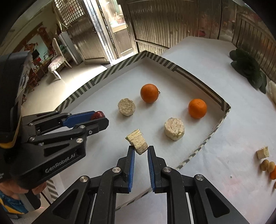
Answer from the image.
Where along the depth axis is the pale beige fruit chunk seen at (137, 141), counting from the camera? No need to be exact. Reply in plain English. 11 centimeters from the camera.
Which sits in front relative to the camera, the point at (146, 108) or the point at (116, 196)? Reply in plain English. the point at (116, 196)
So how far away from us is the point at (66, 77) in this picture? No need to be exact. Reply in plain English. Depth: 187 centimeters.
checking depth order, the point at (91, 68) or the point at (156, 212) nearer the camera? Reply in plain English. The point at (156, 212).
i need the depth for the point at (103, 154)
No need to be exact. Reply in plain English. The camera is 16 centimeters from the point at (103, 154).
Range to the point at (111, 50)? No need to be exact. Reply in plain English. 148 centimeters.
